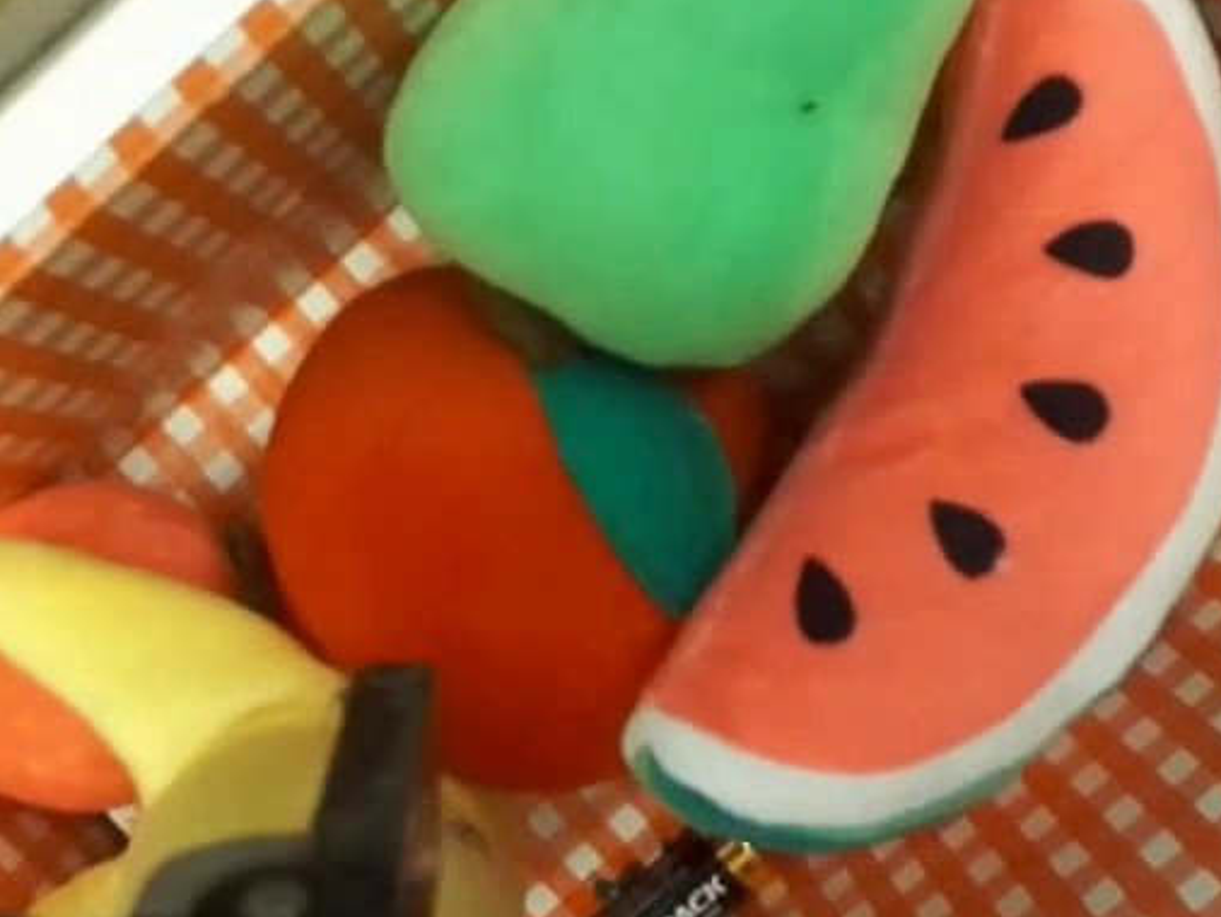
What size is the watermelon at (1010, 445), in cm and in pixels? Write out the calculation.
True span ≈ 12.2 cm
Edge pixels: (816, 850), (1208, 34)
Apparent span = √((1208 - 816)² + (850 - 34)²) = 905 px
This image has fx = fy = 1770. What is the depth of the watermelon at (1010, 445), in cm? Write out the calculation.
Distance from the camera = focal length · true span / apparent span = 1770 · 12.2 / 905 = 23.9 cm
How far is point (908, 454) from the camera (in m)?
0.22
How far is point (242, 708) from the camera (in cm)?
24.3
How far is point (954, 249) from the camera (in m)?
0.23
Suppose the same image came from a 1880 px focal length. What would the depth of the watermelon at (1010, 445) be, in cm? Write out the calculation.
Distance from the camera = focal length · true span / apparent span = 1880 · 12.2 / 905 = 25.3 cm
